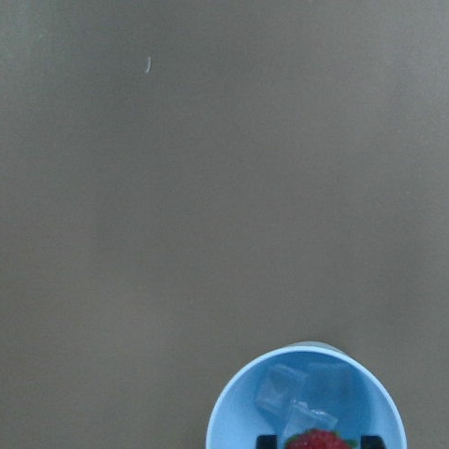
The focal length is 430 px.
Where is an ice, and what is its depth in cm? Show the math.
Position in the image: (282, 387)
Opposite edges: (269, 411), (291, 368)
Apparent span = √((291 - 269)² + (411 - 368)²) = 48 px
Actual span ≈ 2.6 cm
Depth = focal length · actual span / apparent span = 430 · 2.6 / 48 = 23.3 cm
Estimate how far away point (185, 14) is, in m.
0.280
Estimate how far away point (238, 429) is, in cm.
20.5
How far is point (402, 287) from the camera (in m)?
0.248
